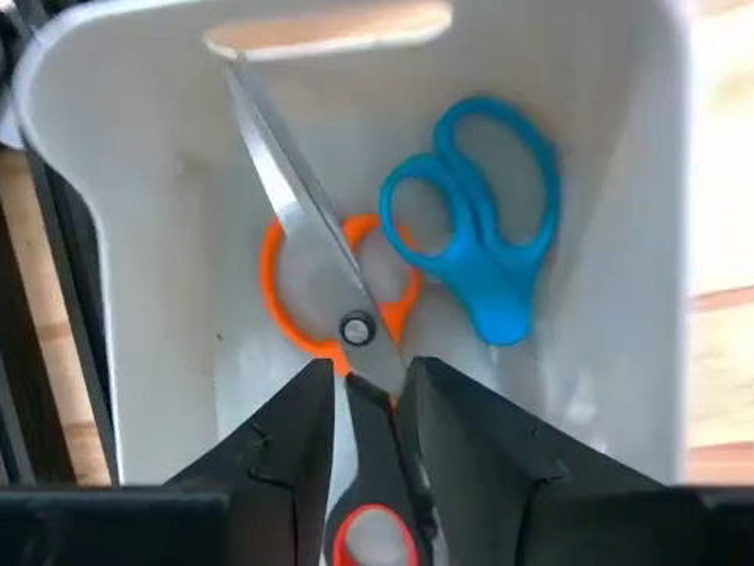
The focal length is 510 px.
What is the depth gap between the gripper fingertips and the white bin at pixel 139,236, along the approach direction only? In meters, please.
0.055 m.
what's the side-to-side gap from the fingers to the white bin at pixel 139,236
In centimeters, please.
Left 6.9 cm.
